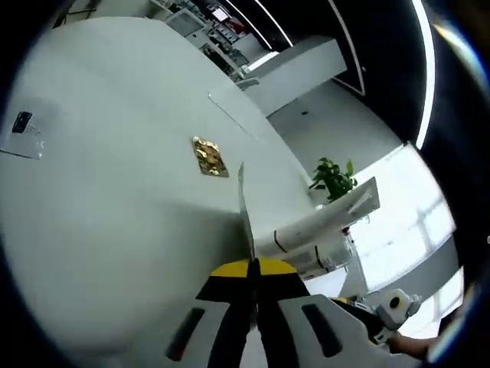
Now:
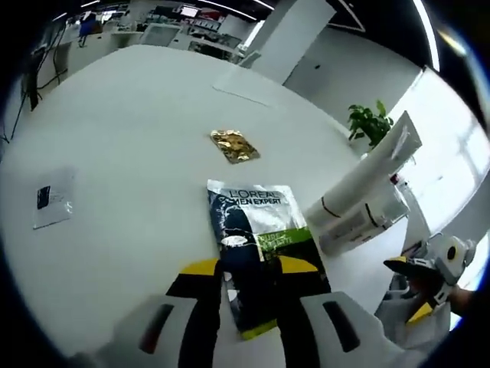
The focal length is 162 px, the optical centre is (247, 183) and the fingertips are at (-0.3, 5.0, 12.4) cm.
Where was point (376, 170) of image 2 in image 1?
[331, 219]
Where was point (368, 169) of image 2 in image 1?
[324, 216]
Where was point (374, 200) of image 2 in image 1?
[324, 244]
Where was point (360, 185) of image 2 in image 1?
[314, 228]
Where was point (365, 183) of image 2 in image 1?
[319, 228]
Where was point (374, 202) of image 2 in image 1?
[323, 246]
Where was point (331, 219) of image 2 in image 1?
[279, 253]
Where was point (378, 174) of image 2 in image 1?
[332, 223]
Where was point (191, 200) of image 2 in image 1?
[157, 197]
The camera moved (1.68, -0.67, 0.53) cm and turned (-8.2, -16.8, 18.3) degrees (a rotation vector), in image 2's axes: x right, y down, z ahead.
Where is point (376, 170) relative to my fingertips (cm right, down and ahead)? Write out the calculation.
In image 1: (331, 219)
Lens distortion: too large to triangulate
Depth by eye ≈ 13.7 cm
Right of the camera ≈ 14.2 cm
Down from the camera ≈ -1.5 cm
From the fingertips = (right, down, depth) - fingertips = (14.2, -1.5, 13.7) - (-0.3, 5.0, 12.4) = (14.5, -6.5, 1.3) cm
Is that point where the fingertips would close? no
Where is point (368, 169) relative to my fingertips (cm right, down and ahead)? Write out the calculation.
In image 1: (324, 216)
Lens distortion: too large to triangulate
Depth by eye ≈ 14.3 cm
Right of the camera ≈ 13.4 cm
Down from the camera ≈ -1.6 cm
From the fingertips = (right, down, depth) - fingertips = (13.4, -1.6, 14.3) - (-0.3, 5.0, 12.4) = (13.7, -6.6, 1.9) cm
Is that point where the fingertips would close? no
